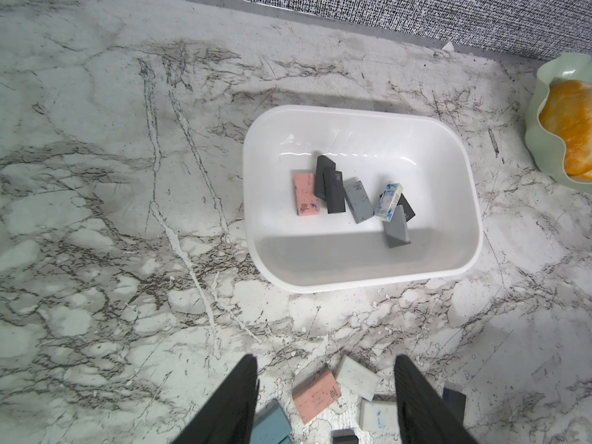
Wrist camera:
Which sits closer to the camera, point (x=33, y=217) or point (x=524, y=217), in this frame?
Looks like point (x=33, y=217).

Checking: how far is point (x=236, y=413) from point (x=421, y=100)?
Close to 394 millimeters.

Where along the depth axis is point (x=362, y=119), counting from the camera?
Estimated at 250 millimeters.

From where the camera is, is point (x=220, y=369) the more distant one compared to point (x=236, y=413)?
yes

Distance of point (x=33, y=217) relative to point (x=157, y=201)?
approx 93 millimeters

